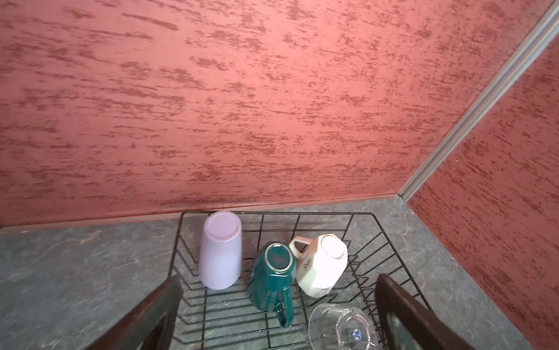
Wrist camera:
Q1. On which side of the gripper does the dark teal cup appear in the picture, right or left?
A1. left

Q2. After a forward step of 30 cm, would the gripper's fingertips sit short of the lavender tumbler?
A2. nope

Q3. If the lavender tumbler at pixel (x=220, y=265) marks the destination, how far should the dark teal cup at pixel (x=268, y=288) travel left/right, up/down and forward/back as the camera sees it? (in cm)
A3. 8.1 cm left, 3.3 cm up and 0.5 cm forward

